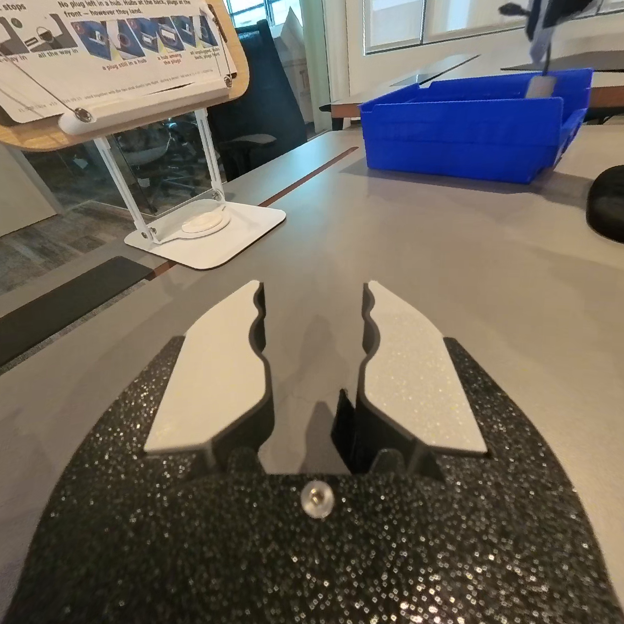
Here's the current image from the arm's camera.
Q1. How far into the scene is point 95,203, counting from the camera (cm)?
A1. about 298.0cm

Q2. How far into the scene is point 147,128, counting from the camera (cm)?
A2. about 258.9cm

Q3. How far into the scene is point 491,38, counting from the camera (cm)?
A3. about 274.2cm

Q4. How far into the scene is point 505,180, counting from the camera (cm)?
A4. about 39.9cm

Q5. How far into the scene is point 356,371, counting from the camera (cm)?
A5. about 21.1cm

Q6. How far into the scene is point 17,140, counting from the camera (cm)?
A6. about 23.9cm

